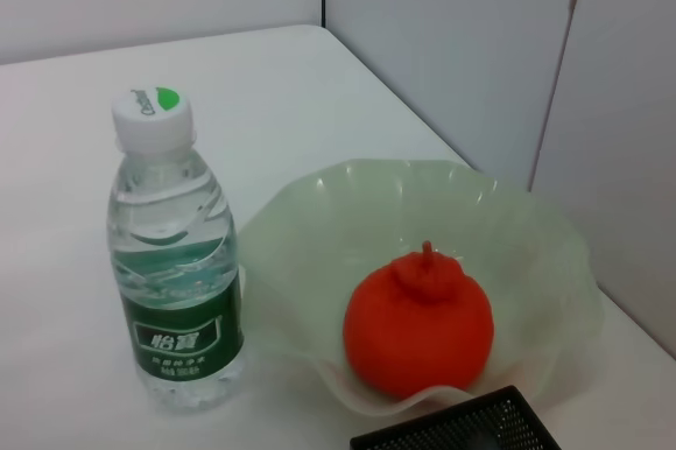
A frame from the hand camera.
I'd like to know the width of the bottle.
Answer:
Approximately 5.9 centimeters.
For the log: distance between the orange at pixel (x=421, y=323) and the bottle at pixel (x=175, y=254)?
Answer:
Approximately 13.7 centimeters.
